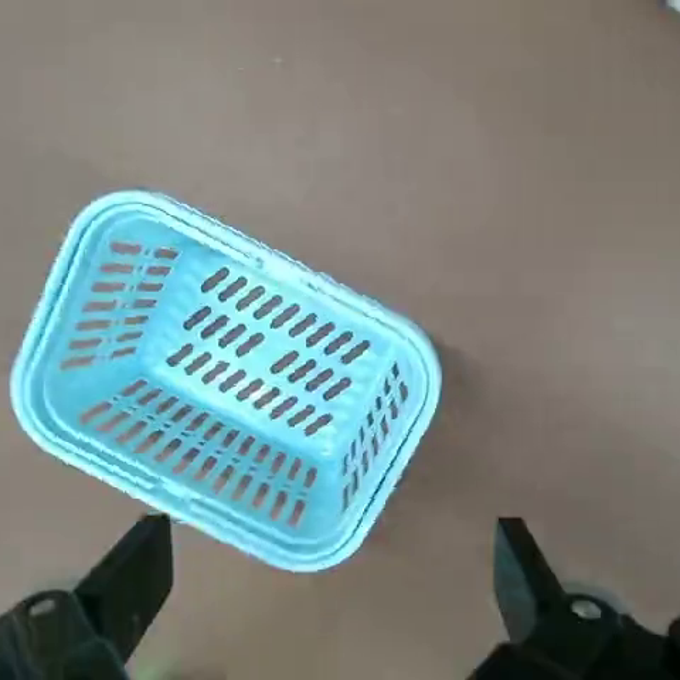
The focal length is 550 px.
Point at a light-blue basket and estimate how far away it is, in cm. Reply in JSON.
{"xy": [223, 374], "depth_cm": 62.5}
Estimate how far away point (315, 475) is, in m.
0.599
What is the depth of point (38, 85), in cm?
58.6
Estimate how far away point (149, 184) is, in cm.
59.8
